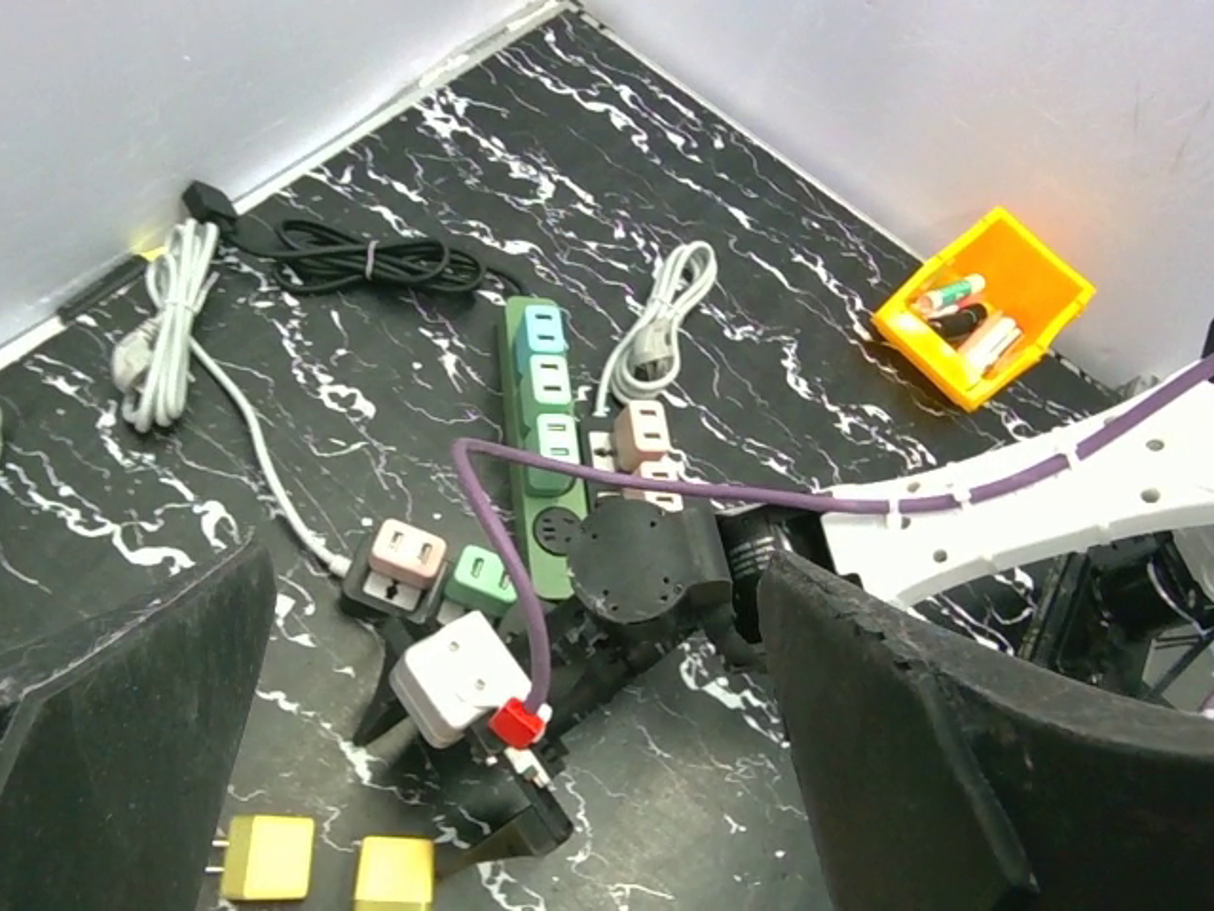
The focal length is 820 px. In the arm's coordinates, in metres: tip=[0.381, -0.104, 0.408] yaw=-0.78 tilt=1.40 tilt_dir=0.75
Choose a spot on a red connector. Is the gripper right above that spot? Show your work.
Red connector: pixel (516, 722)
Spot straight below the gripper: (353, 813)
Error right in the picture: about 0.050 m
Error up in the picture: about 0.015 m
Picture right, in the arm's axes = (cos(yaw), sin(yaw)) = (cos(-0.78), sin(-0.78)) = (0.711, -0.703)
Picture up, in the arm's axes = (-sin(yaw), cos(yaw)) = (0.703, 0.711)
Move = error right * picture right + error up * picture up = 0.050 * (0.711, -0.703) + 0.015 * (0.703, 0.711) = (0.046, -0.024) m
Goal = tip + move = (0.381, -0.104) + (0.046, -0.024) = (0.427, -0.128) m
Distance to move = sqrt(0.046^2 + (-0.024)^2) = 0.052 m
Lined up (within 0.02 m)? 0.052 >= 0.02, so no
